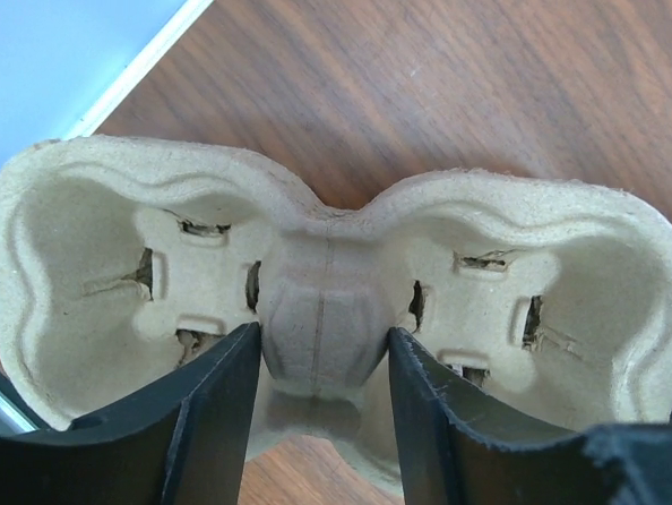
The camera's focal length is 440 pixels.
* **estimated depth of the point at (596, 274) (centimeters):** 14
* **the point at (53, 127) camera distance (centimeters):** 24
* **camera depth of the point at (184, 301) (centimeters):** 17
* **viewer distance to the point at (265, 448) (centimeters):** 14
